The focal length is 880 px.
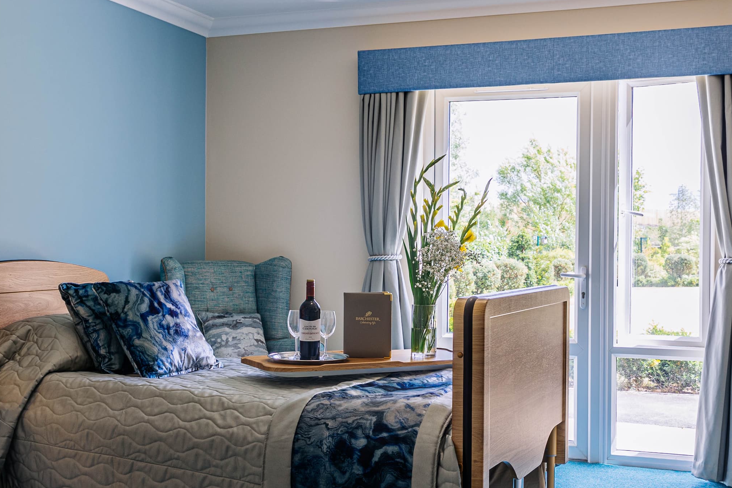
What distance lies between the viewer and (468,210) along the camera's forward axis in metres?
4.99

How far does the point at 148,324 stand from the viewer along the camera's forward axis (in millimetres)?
3482

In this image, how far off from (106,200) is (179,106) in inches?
34.9

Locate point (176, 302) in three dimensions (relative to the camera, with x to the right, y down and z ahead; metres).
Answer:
(-0.80, 0.25, 3.73)

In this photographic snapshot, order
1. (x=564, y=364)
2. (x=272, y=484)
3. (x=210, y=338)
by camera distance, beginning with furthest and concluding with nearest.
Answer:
(x=210, y=338), (x=564, y=364), (x=272, y=484)

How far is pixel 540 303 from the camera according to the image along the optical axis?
10.3 ft

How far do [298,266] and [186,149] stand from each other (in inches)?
37.8

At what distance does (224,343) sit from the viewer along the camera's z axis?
4599 mm

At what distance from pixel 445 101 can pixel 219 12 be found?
1.41 meters

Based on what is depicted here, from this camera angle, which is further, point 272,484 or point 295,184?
point 295,184

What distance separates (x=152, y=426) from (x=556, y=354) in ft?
5.09

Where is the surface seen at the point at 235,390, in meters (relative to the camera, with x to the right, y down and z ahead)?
(-0.46, 0.51, 3.06)

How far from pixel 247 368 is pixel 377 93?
80.7 inches

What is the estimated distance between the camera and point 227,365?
12.3 ft

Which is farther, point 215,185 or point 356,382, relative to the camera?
point 215,185

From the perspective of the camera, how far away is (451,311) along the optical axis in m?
4.42

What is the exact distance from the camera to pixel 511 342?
9.21 ft

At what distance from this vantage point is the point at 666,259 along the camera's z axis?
4675 mm

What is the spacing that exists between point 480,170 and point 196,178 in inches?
67.1

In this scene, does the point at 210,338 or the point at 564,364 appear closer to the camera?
the point at 564,364

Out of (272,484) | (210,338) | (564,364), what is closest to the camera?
(272,484)

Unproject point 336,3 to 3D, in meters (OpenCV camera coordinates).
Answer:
(-0.16, -1.34, 4.97)

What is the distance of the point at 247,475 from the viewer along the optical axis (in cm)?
279
